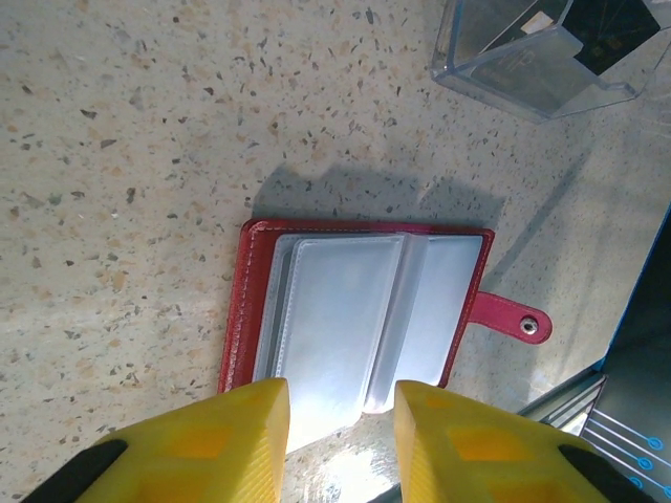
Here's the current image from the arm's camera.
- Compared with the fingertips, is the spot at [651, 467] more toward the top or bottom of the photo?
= bottom
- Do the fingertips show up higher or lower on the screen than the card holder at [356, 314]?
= lower
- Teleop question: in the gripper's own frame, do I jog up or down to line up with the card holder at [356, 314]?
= down
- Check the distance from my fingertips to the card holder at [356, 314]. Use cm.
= 7.9
